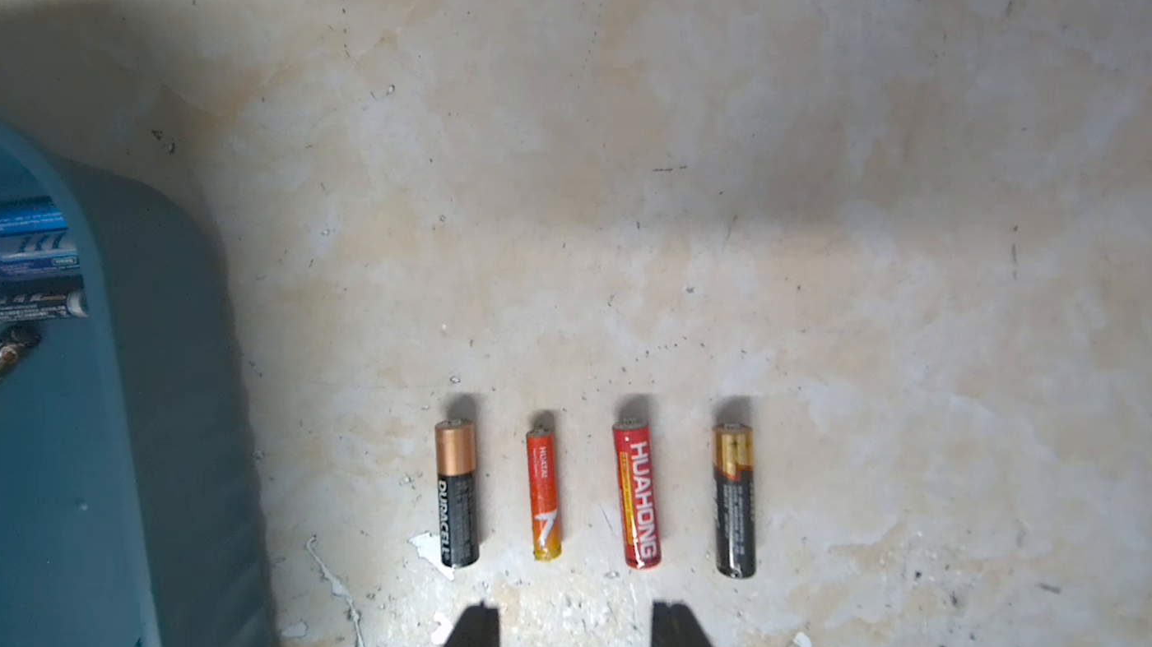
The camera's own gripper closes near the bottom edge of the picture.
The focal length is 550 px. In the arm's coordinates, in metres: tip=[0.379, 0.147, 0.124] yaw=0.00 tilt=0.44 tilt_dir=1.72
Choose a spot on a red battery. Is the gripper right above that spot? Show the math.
Red battery: pixel (637, 496)
Where the gripper would land: (581, 462)
Error right in the picture ≈ 0.020 m
Error up in the picture ≈ -0.007 m
Picture right, in the arm's axes = (cos(yaw), sin(yaw)) = (cos(0.00), sin(0.00)) = (1.000, 0.000)
Picture up, in the arm's axes = (-sin(yaw), cos(yaw)) = (0.000, 1.000)
Move = error right * picture right + error up * picture up = 0.020 * (1.000, 0.000) + (-0.007) * (0.000, 1.000) = (0.020, -0.007) m
Goal = tip + move = (0.379, 0.147) + (0.020, -0.007) = (0.399, 0.140) m
Distance to move = sqrt(0.020^2 + (-0.007)^2) = 0.021 m
Lined up (within 0.02 m)? 0.021 >= 0.02, so no
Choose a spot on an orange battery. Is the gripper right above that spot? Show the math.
Orange battery: pixel (542, 486)
Where the gripper would land: (581, 462)
Error right in the picture ≈ -0.014 m
Error up in the picture ≈ -0.006 m
Picture right, in the arm's axes = (cos(yaw), sin(yaw)) = (cos(0.00), sin(0.00)) = (1.000, 0.000)
Picture up, in the arm's axes = (-sin(yaw), cos(yaw)) = (0.000, 1.000)
Move = error right * picture right + error up * picture up = -0.014 * (1.000, 0.000) + (-0.006) * (0.000, 1.000) = (-0.014, -0.006) m
Goal = tip + move = (0.379, 0.147) + (-0.014, -0.006) = (0.365, 0.141) m
Distance to move = sqrt((-0.014)^2 + (-0.006)^2) = 0.015 m
Lined up (within 0.02 m)? 0.015 < 0.02, so yes
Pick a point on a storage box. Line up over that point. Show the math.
Storage box: pixel (188, 438)
Where the gripper would land: (581, 462)
Error right in the picture ≈ -0.124 m
Error up in the picture ≈ 0.014 m
Picture right, in the arm's axes = (cos(yaw), sin(yaw)) = (cos(0.00), sin(0.00)) = (1.000, 0.000)
Picture up, in the arm's axes = (-sin(yaw), cos(yaw)) = (0.000, 1.000)
Move = error right * picture right + error up * picture up = -0.124 * (1.000, 0.000) + 0.014 * (0.000, 1.000) = (-0.124, 0.014) m
Goal = tip + move = (0.379, 0.147) + (-0.124, 0.014) = (0.255, 0.161) m
Distance to move = sqrt((-0.124)^2 + 0.014^2) = 0.125 m
Already lined up (within 0.02 m)? 0.125 >= 0.02, so no
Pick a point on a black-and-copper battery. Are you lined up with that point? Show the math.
Black-and-copper battery: pixel (455, 493)
Where the gripper would land: (581, 462)
Error right in the picture ≈ -0.044 m
Error up in the picture ≈ -0.008 m
Picture right, in the arm's axes = (cos(yaw), sin(yaw)) = (cos(0.00), sin(0.00)) = (1.000, 0.000)
Picture up, in the arm's axes = (-sin(yaw), cos(yaw)) = (0.000, 1.000)
Move = error right * picture right + error up * picture up = -0.044 * (1.000, 0.000) + (-0.008) * (0.000, 1.000) = (-0.044, -0.008) m
Goal = tip + move = (0.379, 0.147) + (-0.044, -0.008) = (0.335, 0.139) m
Distance to move = sqrt((-0.044)^2 + (-0.008)^2) = 0.045 m
Lined up (within 0.02 m)? 0.045 >= 0.02, so no
